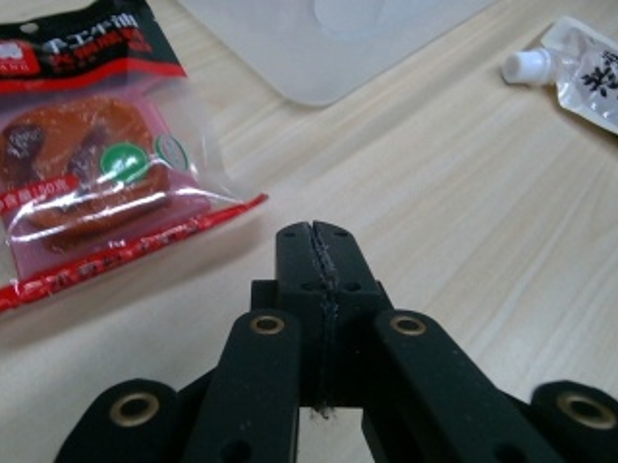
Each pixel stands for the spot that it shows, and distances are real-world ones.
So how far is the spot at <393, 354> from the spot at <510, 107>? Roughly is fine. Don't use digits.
Two hundred thirty-one millimetres

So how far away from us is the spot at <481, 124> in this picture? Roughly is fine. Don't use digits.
Two hundred thirty-nine millimetres

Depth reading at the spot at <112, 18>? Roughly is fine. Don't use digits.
One hundred ninety-five millimetres

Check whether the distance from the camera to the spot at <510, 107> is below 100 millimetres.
No

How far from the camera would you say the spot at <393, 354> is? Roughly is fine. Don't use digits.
Sixty-five millimetres

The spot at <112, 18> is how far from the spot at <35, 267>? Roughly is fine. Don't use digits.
One hundred thirty-two millimetres

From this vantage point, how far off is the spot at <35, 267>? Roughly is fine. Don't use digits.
One hundred thirty-two millimetres

